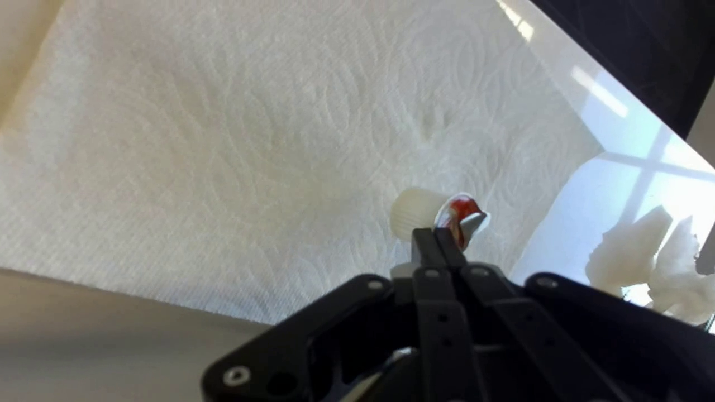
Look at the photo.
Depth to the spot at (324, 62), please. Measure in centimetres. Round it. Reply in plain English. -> The distance from the camera to the spot at (324, 62) is 16 cm.
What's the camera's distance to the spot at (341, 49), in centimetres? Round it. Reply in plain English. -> Measured from the camera, the spot at (341, 49) is 16 cm away.
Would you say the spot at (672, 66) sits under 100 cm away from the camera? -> no
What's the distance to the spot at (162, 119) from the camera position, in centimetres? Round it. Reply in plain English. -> From the lens, the spot at (162, 119) is about 14 cm away.
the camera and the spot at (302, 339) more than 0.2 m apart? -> no
